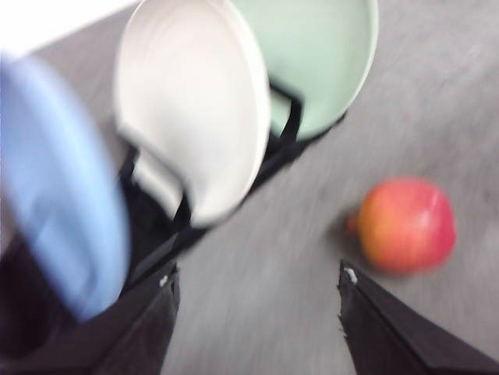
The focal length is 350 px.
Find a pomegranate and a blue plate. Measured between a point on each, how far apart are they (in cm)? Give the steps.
Pomegranate: at (404, 226), depth: about 28.7 cm
Blue plate: at (63, 191), depth: about 31.5 cm
Offset in the image plane: about 29.1 cm
Depth offset = 31.5 - 28.7 = 2.8 cm
Total distance = sqrt(offset in the image plane^2 + depth offset^2) = sqrt(29.1^2 + 2.8^2) = 29.2 cm
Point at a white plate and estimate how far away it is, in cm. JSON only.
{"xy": [192, 95], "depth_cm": 34.0}
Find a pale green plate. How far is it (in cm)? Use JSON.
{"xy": [317, 43], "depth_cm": 39.1}
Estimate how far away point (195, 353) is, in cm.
29.3
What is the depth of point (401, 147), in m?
0.424
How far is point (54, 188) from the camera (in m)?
0.324
